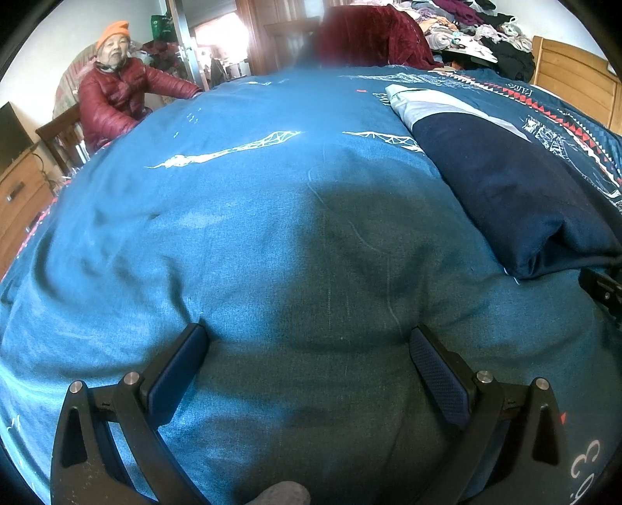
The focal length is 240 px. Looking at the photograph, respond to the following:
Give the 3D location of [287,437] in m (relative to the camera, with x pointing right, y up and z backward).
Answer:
(-0.008, -0.064, -0.068)

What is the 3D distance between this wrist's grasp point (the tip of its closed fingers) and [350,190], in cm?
8.0

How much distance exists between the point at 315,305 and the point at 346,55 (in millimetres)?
1489

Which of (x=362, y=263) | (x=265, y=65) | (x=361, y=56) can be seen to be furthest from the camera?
(x=265, y=65)

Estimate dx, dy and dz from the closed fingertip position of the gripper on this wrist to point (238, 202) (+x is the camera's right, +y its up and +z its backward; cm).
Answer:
(-4.1, 6.8, -0.1)

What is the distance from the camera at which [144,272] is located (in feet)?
0.369

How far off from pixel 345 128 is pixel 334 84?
0.350 m

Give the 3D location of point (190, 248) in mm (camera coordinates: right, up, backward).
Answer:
(-66, 6, -120)

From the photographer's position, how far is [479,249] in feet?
0.373

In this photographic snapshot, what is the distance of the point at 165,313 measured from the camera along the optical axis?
0.319 ft

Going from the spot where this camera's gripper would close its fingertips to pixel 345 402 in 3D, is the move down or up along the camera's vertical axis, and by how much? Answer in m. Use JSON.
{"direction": "down", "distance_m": 0.019}

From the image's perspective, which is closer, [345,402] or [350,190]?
[345,402]

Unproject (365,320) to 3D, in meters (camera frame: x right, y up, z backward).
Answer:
(0.023, -0.026, -0.095)

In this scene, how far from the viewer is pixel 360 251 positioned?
11.1 centimetres

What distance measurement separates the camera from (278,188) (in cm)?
13.3

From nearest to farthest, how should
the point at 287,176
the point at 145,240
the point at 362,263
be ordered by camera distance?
the point at 362,263, the point at 145,240, the point at 287,176

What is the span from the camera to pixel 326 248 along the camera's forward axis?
0.364 ft

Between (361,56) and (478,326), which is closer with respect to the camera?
(478,326)

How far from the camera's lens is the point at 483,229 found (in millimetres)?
120

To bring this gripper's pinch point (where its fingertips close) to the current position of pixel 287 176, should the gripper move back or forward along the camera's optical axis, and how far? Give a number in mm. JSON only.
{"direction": "forward", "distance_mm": 38}

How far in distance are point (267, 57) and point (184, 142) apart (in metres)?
1.787

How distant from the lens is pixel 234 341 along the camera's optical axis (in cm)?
9.2

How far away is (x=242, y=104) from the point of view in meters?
0.376

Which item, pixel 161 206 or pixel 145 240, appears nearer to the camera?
pixel 145 240

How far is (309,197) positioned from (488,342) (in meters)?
0.117

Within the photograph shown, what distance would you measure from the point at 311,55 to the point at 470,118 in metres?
1.394

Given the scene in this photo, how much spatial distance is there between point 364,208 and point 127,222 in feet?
0.596
